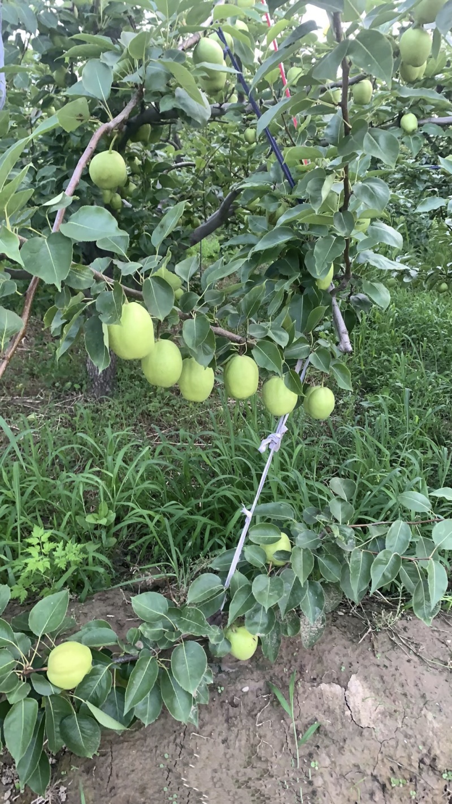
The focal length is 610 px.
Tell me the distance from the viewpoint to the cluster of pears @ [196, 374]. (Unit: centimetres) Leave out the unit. 96.1
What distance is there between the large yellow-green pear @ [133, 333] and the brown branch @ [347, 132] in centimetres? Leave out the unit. 46.7
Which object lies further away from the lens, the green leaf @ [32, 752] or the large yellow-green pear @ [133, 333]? green leaf
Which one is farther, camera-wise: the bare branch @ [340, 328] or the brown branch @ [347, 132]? bare branch
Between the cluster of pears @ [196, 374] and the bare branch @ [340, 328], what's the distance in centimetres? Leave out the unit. 32.7
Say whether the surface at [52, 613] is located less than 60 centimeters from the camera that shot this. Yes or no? no
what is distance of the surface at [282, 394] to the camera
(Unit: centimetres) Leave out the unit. 104.9
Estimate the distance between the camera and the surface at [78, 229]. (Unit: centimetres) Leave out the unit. 73.8
